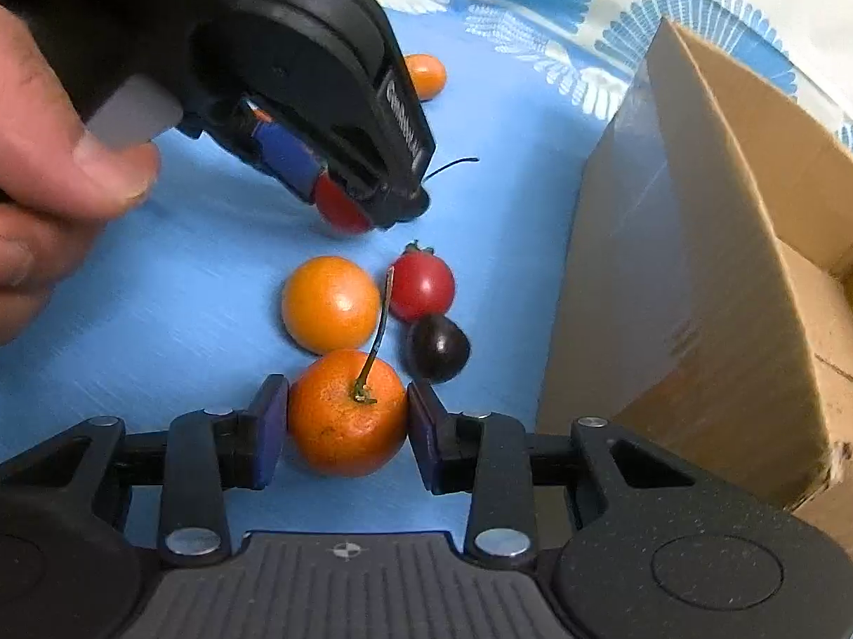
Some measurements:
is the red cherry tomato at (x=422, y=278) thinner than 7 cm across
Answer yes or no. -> yes
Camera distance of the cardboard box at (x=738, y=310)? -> I'd say 4.3 in.
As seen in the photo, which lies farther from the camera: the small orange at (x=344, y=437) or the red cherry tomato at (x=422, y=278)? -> I think the red cherry tomato.
